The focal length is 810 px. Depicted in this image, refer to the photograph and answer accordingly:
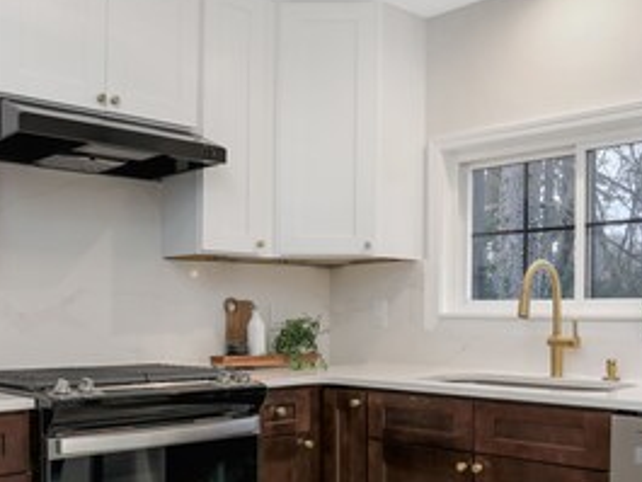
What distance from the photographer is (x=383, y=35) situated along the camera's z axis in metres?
3.49

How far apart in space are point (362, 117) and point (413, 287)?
2.56 feet

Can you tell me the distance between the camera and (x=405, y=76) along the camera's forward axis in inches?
141

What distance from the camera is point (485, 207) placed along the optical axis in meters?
3.56

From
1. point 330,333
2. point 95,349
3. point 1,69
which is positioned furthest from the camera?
point 330,333

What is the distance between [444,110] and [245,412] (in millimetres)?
1656

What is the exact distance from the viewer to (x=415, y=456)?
108 inches

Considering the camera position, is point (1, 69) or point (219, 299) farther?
point (219, 299)

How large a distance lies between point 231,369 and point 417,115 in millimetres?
1390

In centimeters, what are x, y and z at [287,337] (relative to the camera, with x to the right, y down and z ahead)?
(-15, 42, 347)

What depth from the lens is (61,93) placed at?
2770 millimetres

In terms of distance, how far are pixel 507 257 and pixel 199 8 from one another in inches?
62.8

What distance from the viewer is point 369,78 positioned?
3438 millimetres

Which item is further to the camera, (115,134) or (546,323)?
(546,323)

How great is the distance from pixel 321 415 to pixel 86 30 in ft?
5.27

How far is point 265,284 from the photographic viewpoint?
3.67 metres

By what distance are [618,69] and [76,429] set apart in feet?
7.41

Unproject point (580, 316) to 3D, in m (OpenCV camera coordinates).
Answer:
(0.98, 0.29, 3.02)

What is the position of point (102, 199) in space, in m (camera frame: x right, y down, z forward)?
(-0.85, -0.15, 3.17)

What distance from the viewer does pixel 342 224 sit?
3383mm

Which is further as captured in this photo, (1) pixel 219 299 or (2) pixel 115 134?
(1) pixel 219 299

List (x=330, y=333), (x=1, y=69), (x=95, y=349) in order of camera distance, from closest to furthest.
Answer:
(x=1, y=69)
(x=95, y=349)
(x=330, y=333)

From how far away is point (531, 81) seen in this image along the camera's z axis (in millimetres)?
3292
